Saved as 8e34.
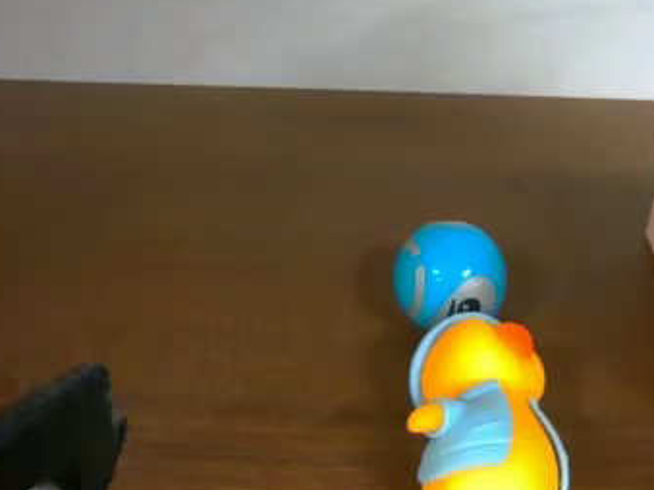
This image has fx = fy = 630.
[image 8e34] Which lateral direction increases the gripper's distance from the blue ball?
left
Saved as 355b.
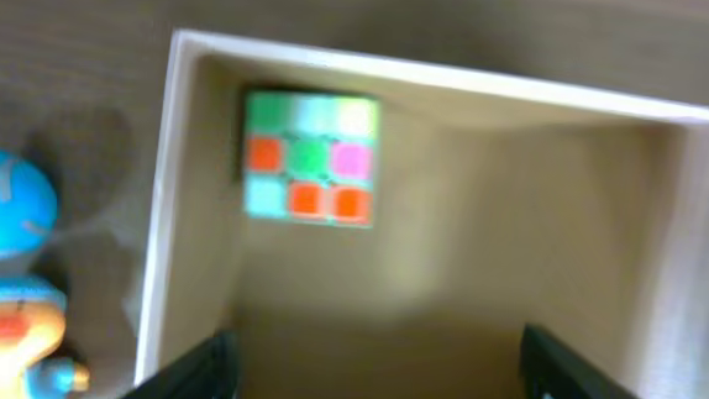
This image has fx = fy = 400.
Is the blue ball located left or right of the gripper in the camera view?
left
